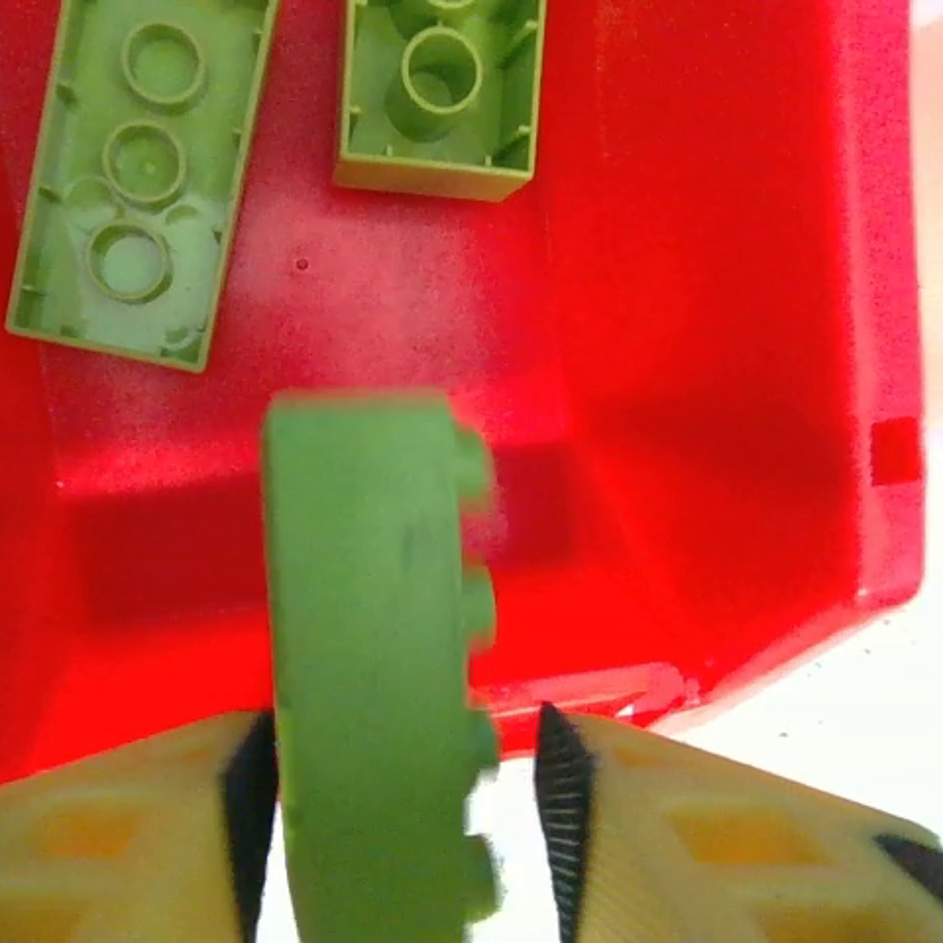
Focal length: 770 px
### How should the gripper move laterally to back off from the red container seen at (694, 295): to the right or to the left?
left

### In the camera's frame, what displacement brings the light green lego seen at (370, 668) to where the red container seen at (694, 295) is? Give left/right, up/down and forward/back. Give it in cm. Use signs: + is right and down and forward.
+4.4, -4.2, +3.5

